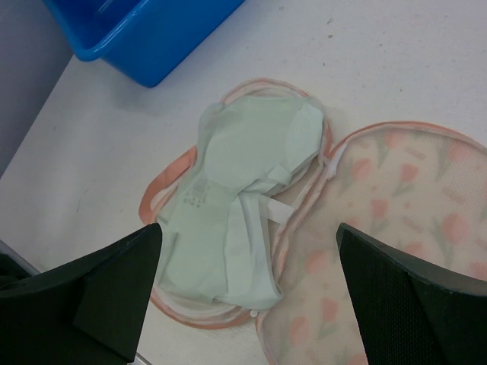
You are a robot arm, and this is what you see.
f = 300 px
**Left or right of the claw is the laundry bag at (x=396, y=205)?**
right

